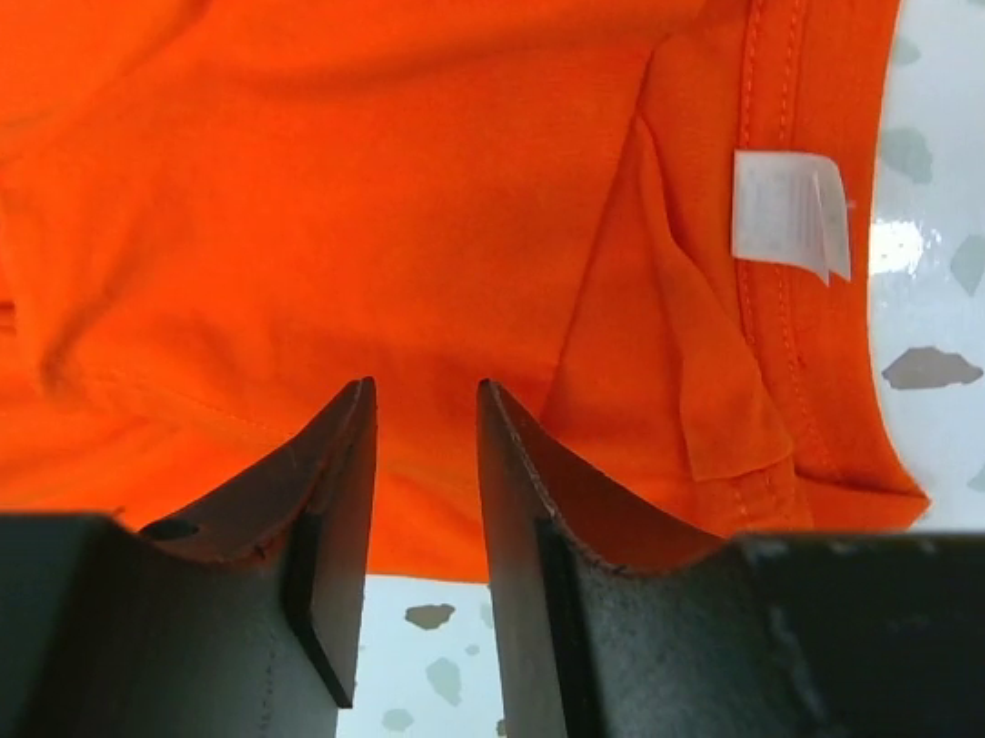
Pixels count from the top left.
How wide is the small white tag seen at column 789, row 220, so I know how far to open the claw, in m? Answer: About 0.026 m, judging by the image.
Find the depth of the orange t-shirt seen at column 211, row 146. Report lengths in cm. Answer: Around 19.6 cm.
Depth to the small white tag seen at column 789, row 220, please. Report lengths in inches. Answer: Approximately 6.7 in.
